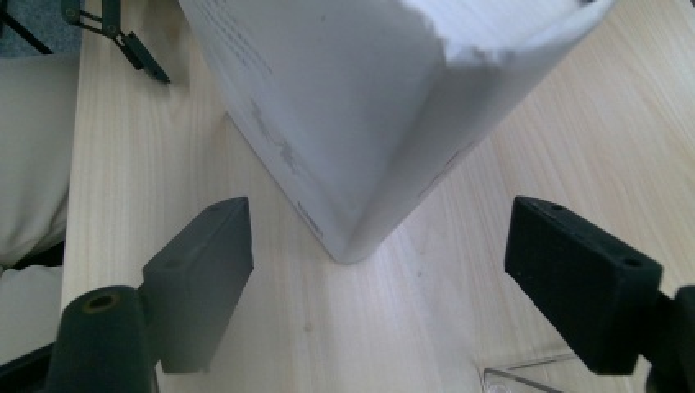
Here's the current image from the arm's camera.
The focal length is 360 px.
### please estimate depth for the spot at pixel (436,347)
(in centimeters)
23.7 centimeters

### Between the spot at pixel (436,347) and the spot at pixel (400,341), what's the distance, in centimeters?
2.5 centimeters

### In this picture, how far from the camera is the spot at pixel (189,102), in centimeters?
27.6 centimeters

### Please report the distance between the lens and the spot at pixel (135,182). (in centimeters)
25.1 centimeters

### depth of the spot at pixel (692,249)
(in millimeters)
285 millimeters

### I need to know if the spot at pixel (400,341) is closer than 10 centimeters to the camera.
nope

